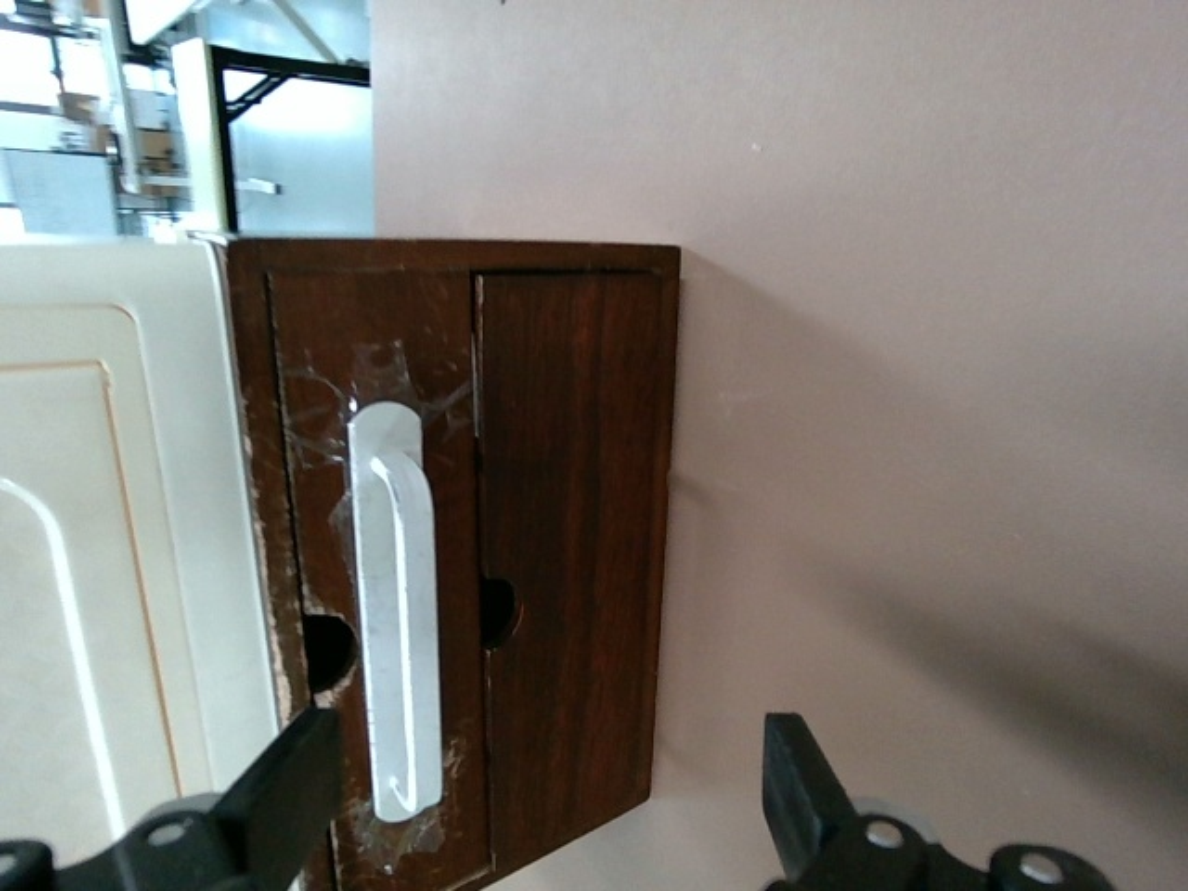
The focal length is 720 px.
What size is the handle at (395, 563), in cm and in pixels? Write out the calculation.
Physical size: about 19.2 cm
Edges: (385, 403), (411, 817)
Size in the image = sqrt((411 - 385)^2 + (817 - 403)^2) = 415 px
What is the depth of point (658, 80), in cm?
36.0
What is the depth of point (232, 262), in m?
0.256
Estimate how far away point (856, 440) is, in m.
0.298
